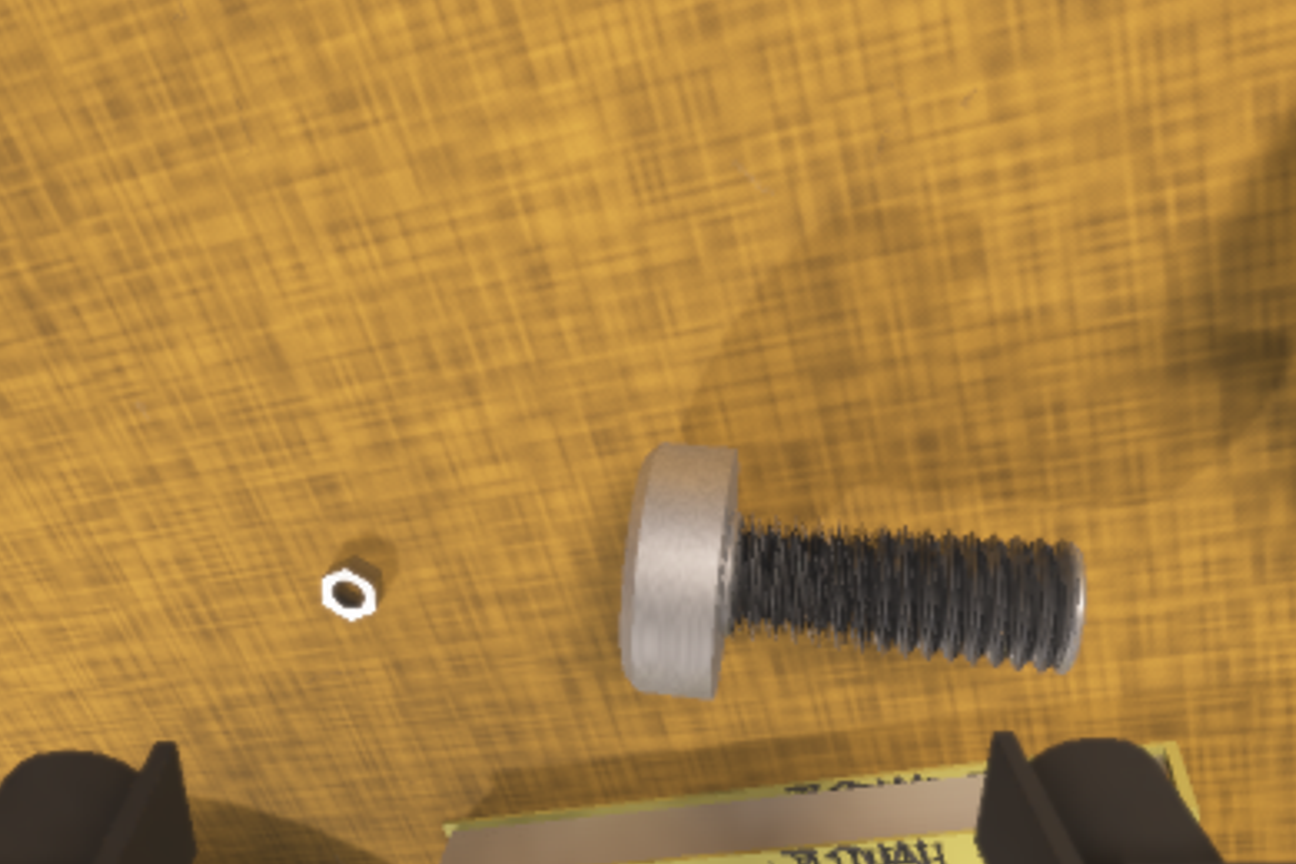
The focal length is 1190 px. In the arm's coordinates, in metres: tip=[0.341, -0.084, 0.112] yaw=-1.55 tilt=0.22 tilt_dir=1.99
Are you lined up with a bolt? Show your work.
Bolt: at (825, 583)
Where the gripper would land: (705, 364)
Offset right in the image ≈ 0.022 m
Offset up in the image ≈ -0.021 m
Image right, in the arm's axes = (cos(yaw), sin(yaw)) = (cos(-1.55), sin(-1.55)) = (0.021, -1.000)
Image up, in the arm's axes = (-sin(yaw), cos(yaw)) = (1.000, 0.021)
Move = offset right · image right + offset up · image up = 0.022 · (0.021, -1.000) + (-0.021) · (1.000, 0.021) = (-0.021, -0.022) m
New position = tip + move = (0.341, -0.084) + (-0.021, -0.022) = (0.320, -0.106) m
Length of the move = √((-0.021)² + (-0.022)²) = 0.030 m
Lined up (within 0.02 m)? 0.030 ≥ 0.02, so no
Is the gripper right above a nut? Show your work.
Nut: at (353, 599)
Where the gripper would land: (705, 364)
Offset right in the image ≈ -0.062 m
Offset up in the image ≈ -0.052 m
Image right, in the arm's axes = (cos(yaw), sin(yaw)) = (cos(-1.55), sin(-1.55)) = (0.021, -1.000)
Image up, in the arm's axes = (-sin(yaw), cos(yaw)) = (1.000, 0.021)
Move = offset right · image right + offset up · image up = -0.062 · (0.021, -1.000) + (-0.052) · (1.000, 0.021) = (-0.053, 0.061) m
New position = tip + move = (0.341, -0.084) + (-0.053, 0.061) = (0.288, -0.023) m
Length of the move = √((-0.053)² + 0.061²) = 0.081 m
Lined up (within 0.02 m)? 0.081 ≥ 0.02, so no
